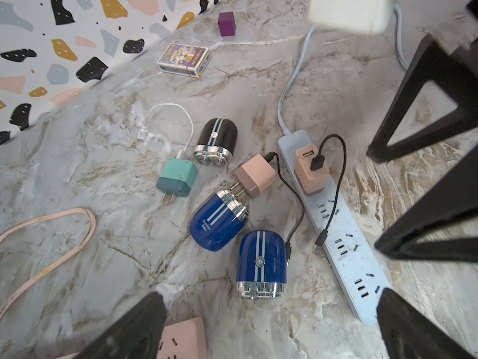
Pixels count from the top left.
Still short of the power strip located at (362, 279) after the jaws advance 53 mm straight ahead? Yes
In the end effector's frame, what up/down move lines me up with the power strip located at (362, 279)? Down: 101 mm
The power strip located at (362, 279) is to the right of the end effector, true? Yes
